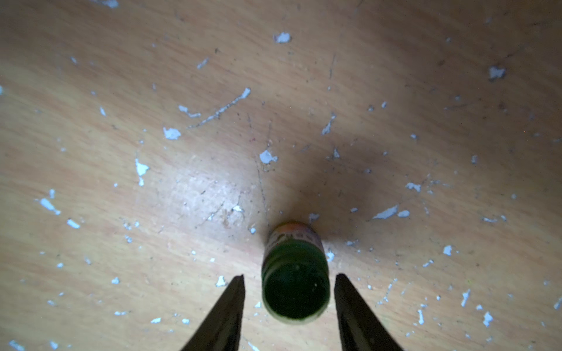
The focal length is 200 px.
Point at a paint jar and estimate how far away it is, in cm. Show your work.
Location: (295, 282)
Opposite edges: (261, 273), (328, 272)
Size in pixels = √((328 - 261)² + (273 - 272)²) = 67 px
True size ≈ 2.9 cm
Distance from the camera = focal length × true size / size in pixels = 200 × 2.9 / 67 = 8.7 cm
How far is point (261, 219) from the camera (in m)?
0.111
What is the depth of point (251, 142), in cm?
10.1
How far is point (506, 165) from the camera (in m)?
0.105
